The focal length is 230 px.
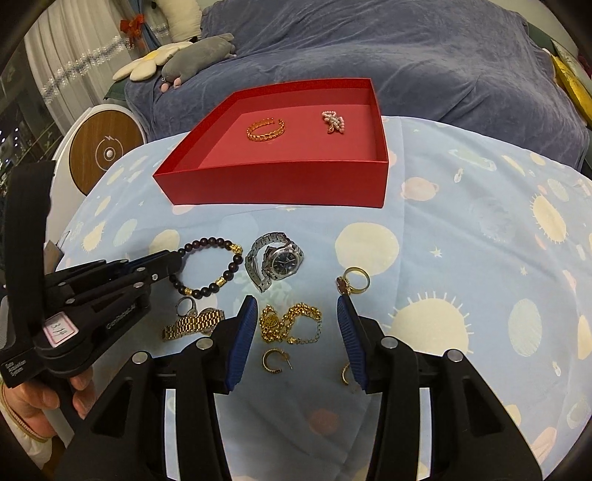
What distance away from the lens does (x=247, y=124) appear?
1.102ft

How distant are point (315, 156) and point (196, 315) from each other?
0.206 metres

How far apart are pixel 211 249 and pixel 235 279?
4.4 centimetres

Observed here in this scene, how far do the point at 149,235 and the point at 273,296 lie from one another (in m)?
0.178

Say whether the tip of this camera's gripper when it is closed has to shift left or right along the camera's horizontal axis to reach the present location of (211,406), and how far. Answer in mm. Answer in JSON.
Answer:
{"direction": "left", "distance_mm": 25}

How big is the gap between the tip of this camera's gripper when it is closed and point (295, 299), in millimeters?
30

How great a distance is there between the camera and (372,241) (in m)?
0.174

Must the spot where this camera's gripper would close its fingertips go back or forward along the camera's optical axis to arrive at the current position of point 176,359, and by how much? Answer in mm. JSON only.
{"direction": "back", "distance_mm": 60}

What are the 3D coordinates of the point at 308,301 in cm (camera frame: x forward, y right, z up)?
(15.6, 0.8, -4.3)

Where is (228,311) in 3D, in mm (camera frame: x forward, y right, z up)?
(162, -52, -54)

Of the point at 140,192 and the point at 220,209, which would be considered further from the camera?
the point at 140,192

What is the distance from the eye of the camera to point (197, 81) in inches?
29.75

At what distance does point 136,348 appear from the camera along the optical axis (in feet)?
0.495

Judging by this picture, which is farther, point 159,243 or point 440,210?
point 159,243

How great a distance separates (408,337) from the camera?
126 millimetres

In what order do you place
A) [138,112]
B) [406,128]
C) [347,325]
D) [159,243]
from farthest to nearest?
[138,112] → [406,128] → [159,243] → [347,325]

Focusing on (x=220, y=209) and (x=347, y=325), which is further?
(x=220, y=209)

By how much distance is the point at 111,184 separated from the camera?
0.358 meters

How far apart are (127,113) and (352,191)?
1221 mm

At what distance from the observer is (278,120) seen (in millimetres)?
324

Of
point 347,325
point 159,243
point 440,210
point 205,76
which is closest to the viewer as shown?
point 347,325

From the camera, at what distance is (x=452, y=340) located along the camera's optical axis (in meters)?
0.116

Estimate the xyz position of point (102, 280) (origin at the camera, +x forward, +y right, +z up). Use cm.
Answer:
(13.2, -15.7, -3.2)

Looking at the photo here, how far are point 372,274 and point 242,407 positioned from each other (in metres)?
0.132

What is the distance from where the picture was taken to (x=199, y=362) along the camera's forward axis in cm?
6.4

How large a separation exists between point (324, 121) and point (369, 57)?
21.03 inches

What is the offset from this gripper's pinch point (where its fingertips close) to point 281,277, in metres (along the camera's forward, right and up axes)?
(0.039, -0.012, 0.009)
